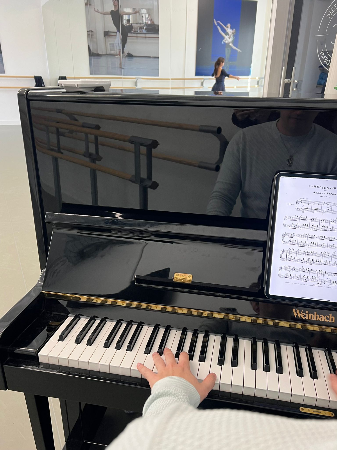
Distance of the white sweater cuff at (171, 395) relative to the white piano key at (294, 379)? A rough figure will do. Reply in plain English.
Around 284mm, point to point.

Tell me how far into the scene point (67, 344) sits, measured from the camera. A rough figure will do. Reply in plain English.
Close to 1113mm.

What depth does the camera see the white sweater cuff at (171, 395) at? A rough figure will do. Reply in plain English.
That's 894mm.

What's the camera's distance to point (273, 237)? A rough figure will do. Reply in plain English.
It's 1115mm away.

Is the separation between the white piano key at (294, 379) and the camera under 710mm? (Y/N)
N

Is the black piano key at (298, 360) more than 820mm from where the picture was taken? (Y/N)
Y

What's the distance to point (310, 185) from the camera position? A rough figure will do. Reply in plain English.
1084mm from the camera.

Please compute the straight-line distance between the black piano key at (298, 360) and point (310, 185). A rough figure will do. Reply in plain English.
Around 369mm, point to point.

